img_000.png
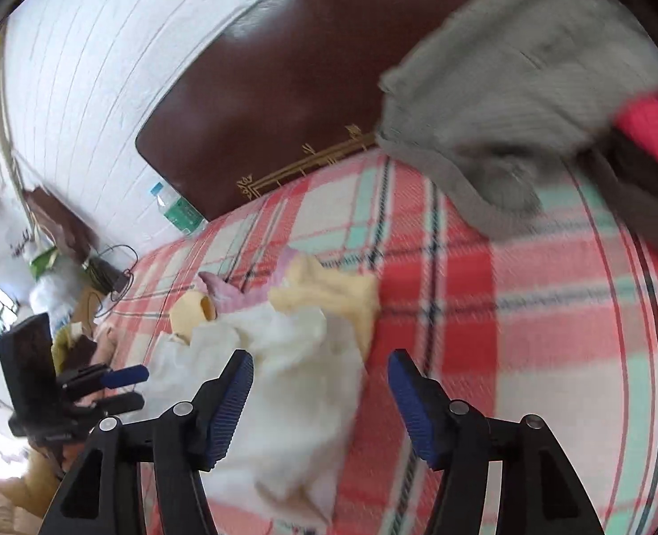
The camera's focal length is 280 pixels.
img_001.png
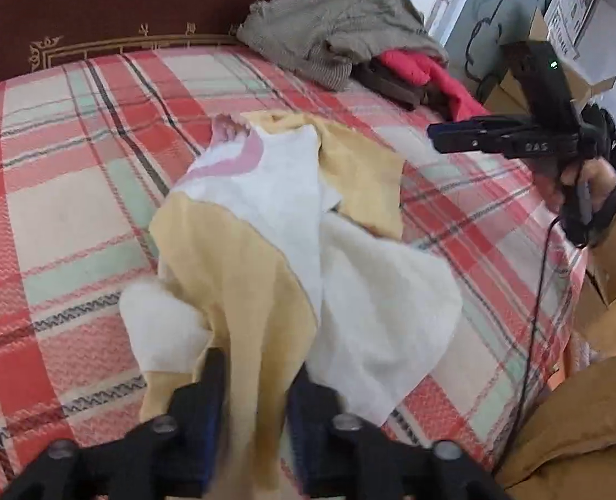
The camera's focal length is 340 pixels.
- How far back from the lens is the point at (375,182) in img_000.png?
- Around 27.3 cm.
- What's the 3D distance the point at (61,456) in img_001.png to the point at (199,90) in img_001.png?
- 38.4 cm
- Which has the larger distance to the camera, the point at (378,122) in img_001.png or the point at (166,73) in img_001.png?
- The point at (378,122) in img_001.png, by depth.
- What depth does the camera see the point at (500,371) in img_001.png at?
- I'd say 23.2 cm.
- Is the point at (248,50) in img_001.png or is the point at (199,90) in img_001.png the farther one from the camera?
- The point at (248,50) in img_001.png is further.
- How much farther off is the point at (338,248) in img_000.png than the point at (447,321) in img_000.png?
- Around 9.5 cm deeper.
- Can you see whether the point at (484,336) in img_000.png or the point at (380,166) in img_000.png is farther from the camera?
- The point at (380,166) in img_000.png lies farther out.
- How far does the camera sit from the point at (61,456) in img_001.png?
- The camera is 5.2 cm from the point at (61,456) in img_001.png.
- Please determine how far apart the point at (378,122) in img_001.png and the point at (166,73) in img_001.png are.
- roughly 29.0 cm
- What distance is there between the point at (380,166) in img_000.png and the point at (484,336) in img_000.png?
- 21.4 cm or so.
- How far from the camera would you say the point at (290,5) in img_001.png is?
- About 42.7 cm.
